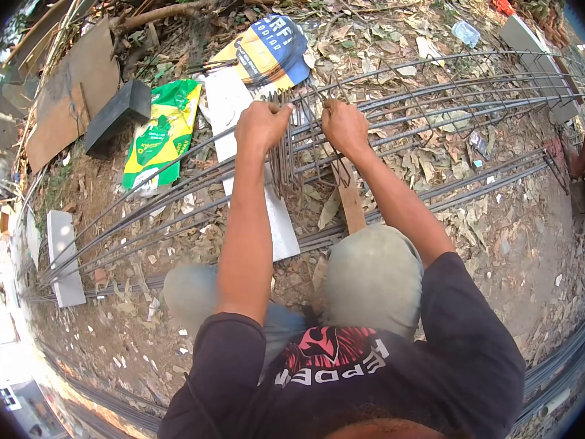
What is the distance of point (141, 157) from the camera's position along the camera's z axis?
29.58 inches

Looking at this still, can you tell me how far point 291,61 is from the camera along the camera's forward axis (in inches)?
26.21

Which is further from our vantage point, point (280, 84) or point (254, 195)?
point (280, 84)

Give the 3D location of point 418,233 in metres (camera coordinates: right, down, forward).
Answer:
(0.197, 0.023, 0.311)

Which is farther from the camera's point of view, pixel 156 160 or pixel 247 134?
pixel 156 160

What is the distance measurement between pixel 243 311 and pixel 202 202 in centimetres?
53.5

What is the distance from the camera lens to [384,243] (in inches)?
10.23

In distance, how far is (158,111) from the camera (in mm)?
759

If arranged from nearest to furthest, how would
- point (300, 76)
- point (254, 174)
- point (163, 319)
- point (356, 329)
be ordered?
1. point (356, 329)
2. point (254, 174)
3. point (300, 76)
4. point (163, 319)

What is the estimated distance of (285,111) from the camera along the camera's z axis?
0.37 m

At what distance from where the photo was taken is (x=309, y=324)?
476mm

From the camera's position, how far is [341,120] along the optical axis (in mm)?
392

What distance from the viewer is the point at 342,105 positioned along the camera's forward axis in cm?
38.5

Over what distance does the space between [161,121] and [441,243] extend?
3.405 feet

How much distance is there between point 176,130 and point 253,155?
25.21 inches

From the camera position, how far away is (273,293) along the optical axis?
27.01 inches

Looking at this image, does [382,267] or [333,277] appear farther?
[333,277]

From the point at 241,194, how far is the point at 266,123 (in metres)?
0.12

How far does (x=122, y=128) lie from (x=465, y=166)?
4.767ft

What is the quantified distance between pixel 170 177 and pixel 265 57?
0.57 meters

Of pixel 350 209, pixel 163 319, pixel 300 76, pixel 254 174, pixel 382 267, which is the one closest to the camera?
pixel 382 267

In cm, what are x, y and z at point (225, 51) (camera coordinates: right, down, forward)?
(-27.5, -68.2, 70.2)

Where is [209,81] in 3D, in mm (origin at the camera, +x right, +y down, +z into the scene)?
(-257, -424, 568)
